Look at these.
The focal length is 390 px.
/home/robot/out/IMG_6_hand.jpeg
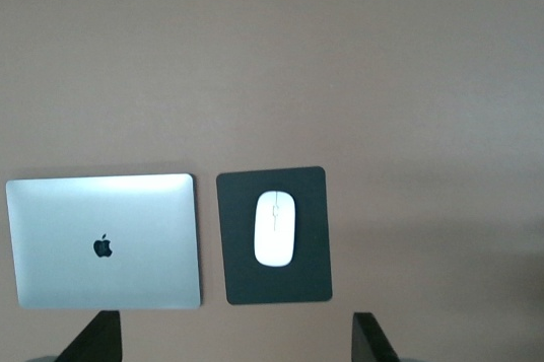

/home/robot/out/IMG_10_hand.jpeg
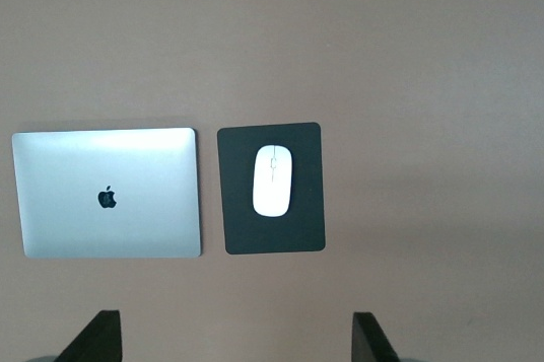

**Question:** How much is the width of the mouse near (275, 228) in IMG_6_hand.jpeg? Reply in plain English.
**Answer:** Roughly 59 mm.

